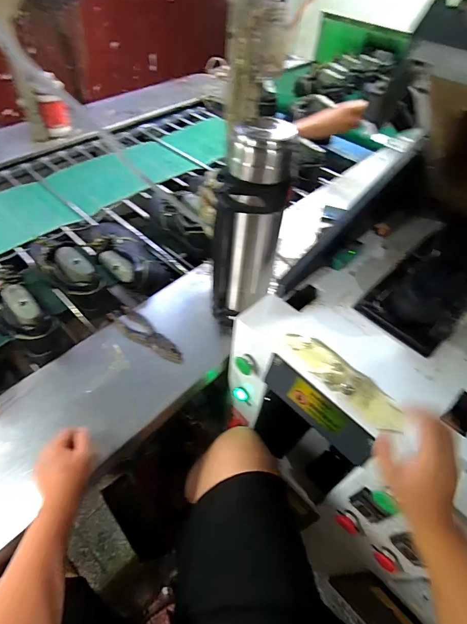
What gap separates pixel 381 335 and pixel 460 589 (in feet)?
1.13

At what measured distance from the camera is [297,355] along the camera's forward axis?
1.874ft

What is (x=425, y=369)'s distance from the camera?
568mm

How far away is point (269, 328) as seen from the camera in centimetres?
59.9

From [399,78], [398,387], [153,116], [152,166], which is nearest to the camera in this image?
[399,78]

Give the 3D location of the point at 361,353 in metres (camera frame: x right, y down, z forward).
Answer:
(0.217, 0.070, 0.591)

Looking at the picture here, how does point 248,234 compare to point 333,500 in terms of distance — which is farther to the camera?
point 333,500

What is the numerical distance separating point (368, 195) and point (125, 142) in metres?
1.21

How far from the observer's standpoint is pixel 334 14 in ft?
6.78

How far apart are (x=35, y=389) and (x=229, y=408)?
1.402ft

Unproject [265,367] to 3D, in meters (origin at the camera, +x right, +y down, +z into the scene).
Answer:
(0.056, 0.097, 0.612)

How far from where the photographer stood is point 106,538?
114.1cm

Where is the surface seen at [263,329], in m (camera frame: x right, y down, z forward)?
(0.052, 0.031, 0.597)

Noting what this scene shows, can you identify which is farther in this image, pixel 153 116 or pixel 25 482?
pixel 153 116

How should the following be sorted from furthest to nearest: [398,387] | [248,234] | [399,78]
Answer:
[248,234] > [398,387] > [399,78]

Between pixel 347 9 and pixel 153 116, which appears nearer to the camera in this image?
pixel 153 116

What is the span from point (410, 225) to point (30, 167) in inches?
51.47

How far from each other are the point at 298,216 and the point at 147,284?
0.55 m

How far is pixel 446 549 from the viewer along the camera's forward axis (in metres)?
0.37

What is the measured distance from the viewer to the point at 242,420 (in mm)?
853

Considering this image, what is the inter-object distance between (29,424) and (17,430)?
21mm

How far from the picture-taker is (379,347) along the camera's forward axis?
0.59 meters

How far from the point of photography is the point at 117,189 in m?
1.26
